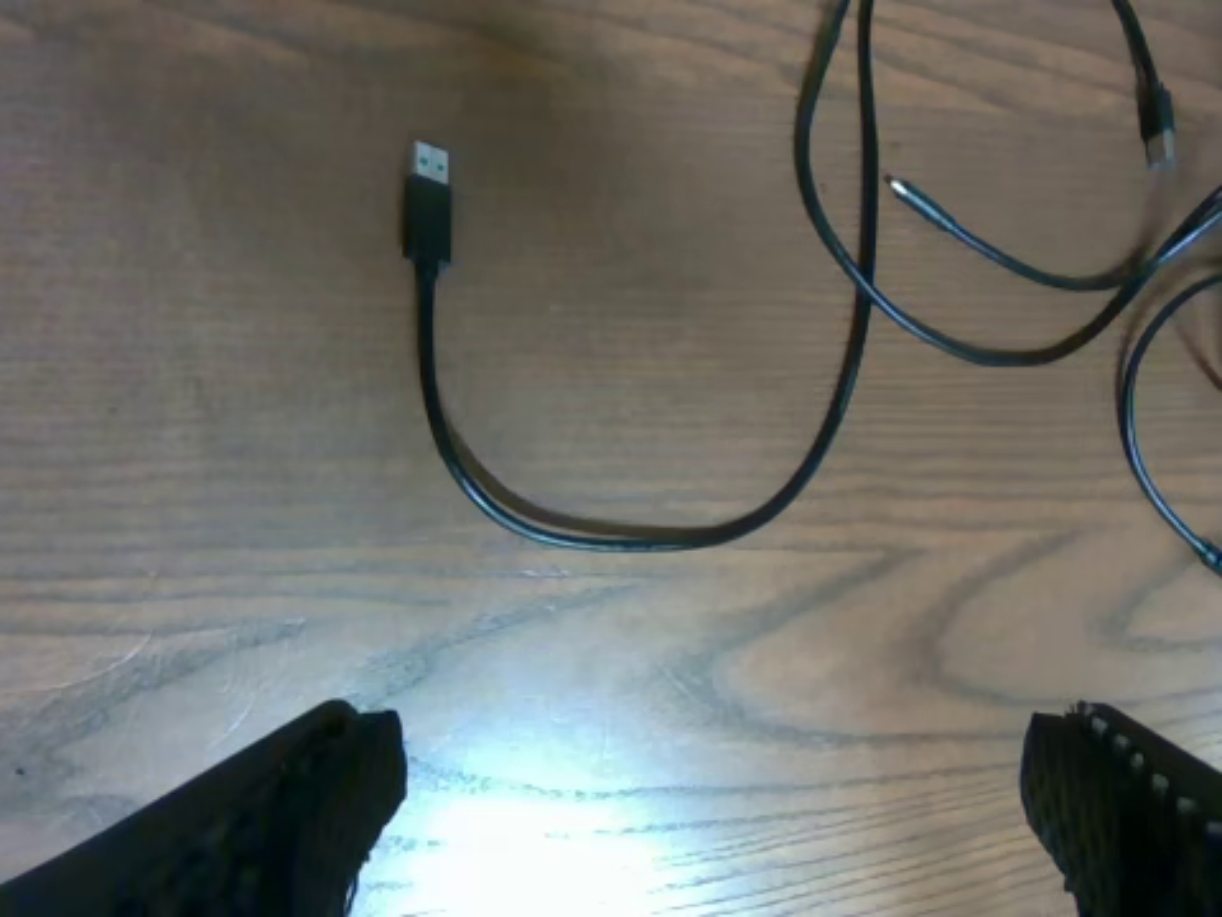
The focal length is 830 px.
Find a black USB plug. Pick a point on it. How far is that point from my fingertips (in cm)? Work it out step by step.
Where the fingertips would meet: pixel (711, 752), depth ≈ 9.5 cm
Black USB plug: pixel (426, 194), depth ≈ 27.5 cm
Ahead = object depth - fingertip depth = 27.5 - 9.5 = 18.0 cm
Right of the fingertips ≈ -9.7 cm
Down from the fingertips ≈ -12.2 cm
Total distance = √(ahead² + right² + down²) = √(18.0² + (-9.7)² + (-12.2)²) = 23.8 cm
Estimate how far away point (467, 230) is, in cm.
28.1
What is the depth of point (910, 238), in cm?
33.6
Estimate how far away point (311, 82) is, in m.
0.267
